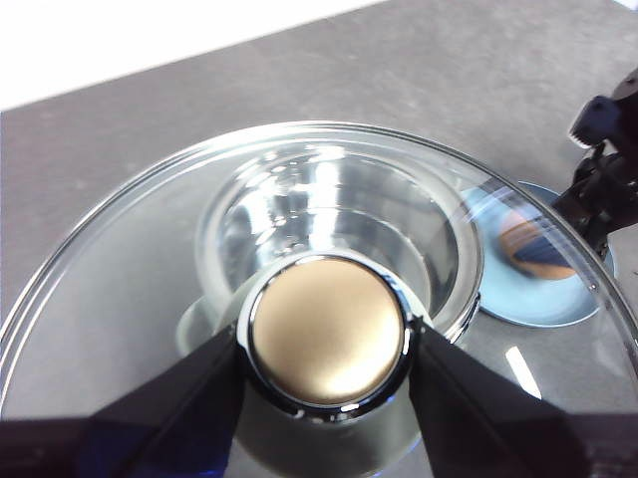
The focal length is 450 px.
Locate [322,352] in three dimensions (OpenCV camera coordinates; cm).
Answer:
(-0.1, 2.6, 10.4)

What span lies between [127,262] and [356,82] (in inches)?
17.52

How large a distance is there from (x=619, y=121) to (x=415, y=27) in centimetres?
58.8

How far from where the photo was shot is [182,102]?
2.301 ft

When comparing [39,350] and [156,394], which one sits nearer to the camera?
[156,394]

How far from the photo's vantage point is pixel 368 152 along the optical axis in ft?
0.66

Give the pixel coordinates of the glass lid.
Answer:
[121, 280]

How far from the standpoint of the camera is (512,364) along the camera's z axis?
0.46m

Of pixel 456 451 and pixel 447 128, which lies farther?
pixel 447 128

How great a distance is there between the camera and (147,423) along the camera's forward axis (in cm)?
7.4

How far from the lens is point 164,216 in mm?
584

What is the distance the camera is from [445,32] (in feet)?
2.73

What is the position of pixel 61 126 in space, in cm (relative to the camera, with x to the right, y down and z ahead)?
(-38.8, -16.5, 66.6)

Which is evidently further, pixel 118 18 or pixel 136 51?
pixel 136 51

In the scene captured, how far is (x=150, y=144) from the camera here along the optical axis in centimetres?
64.4

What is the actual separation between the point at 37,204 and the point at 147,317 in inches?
9.05

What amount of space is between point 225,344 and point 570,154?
667 mm

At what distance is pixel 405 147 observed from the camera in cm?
20.1
